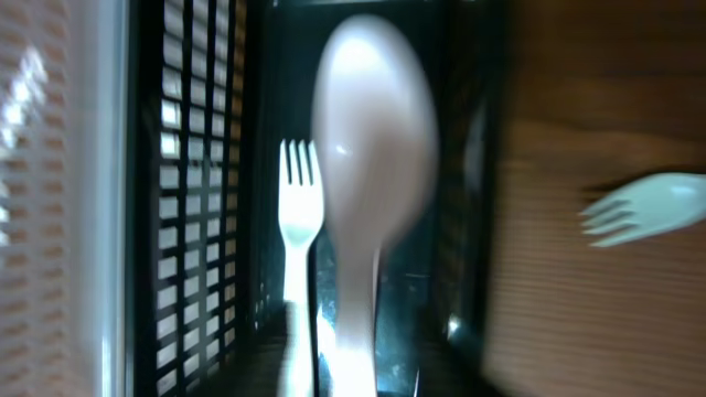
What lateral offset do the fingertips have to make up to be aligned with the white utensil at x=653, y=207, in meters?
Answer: right by 0.146
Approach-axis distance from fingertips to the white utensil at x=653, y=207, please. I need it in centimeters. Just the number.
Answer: 8.3
